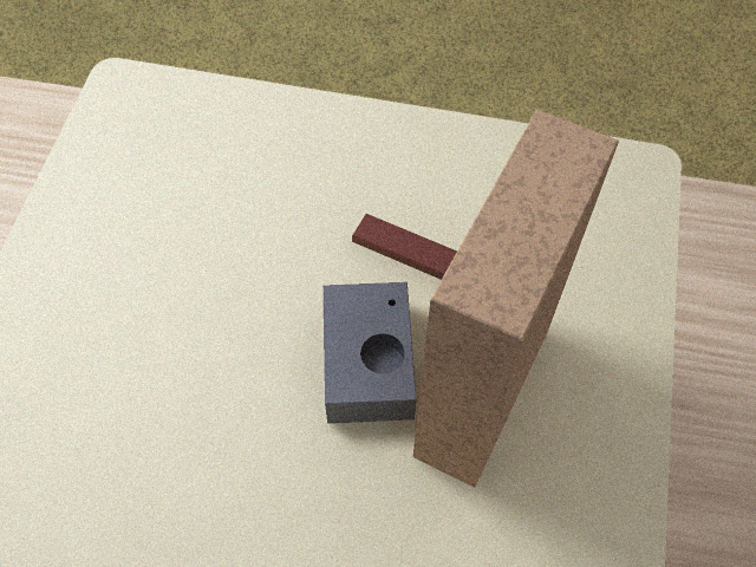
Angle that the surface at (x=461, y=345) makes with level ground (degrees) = 90
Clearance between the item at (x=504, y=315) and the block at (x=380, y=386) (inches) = 0.4
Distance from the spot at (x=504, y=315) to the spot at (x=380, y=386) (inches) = 7.2
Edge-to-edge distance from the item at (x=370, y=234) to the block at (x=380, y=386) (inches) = 1.1
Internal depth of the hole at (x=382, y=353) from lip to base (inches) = 0.6
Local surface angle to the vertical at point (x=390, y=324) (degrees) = 90
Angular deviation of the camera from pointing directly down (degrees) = 30
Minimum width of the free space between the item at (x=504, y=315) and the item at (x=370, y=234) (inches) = 1.1
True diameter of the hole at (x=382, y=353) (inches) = 1.1
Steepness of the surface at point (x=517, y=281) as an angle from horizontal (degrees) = 0
